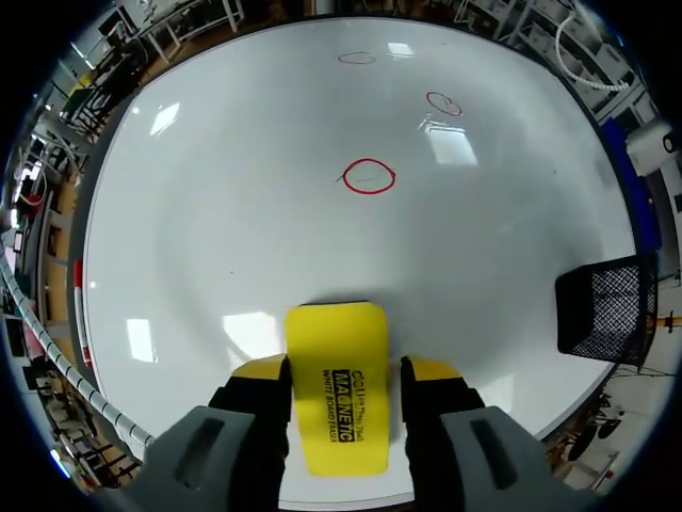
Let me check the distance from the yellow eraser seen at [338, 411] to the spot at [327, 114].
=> 0.196 metres
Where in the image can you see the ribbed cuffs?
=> I'd need a view that shows the ribbed cuffs, and this one doesn't.
